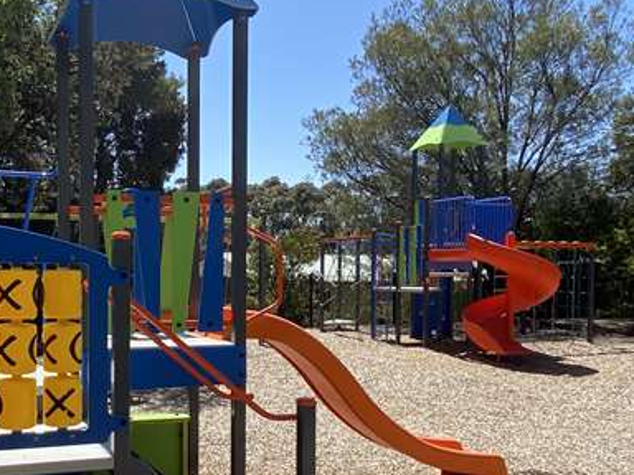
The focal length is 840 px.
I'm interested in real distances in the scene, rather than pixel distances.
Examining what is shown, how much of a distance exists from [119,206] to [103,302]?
3.26 ft

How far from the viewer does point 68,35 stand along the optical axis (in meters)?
5.28

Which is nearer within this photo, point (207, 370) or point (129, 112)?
point (207, 370)

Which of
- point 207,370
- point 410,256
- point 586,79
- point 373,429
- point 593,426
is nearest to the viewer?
point 207,370

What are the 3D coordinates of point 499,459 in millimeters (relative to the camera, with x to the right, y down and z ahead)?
(1197, 1487, 5734)

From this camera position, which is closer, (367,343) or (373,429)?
(373,429)

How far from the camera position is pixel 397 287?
15.1 meters

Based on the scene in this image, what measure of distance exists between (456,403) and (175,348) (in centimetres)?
627

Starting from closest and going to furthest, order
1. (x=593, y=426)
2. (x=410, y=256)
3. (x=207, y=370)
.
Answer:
(x=207, y=370) → (x=593, y=426) → (x=410, y=256)

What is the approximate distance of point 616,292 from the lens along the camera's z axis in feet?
76.8

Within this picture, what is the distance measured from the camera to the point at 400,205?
23.0 metres

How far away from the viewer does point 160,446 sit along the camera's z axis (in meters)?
5.07

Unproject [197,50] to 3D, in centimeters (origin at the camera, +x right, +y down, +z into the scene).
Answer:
(-83, -127, 575)

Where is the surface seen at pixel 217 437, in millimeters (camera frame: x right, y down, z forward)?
(-931, 1871, 7660)

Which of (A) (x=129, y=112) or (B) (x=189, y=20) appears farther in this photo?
(A) (x=129, y=112)

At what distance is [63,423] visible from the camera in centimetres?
368

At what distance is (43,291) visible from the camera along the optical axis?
11.7ft

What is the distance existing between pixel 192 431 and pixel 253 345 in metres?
9.68

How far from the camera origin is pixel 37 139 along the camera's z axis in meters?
16.1

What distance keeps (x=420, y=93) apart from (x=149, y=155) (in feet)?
24.2

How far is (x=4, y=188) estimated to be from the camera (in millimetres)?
17286

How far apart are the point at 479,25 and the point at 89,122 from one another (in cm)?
1923

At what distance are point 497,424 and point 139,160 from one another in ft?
53.2
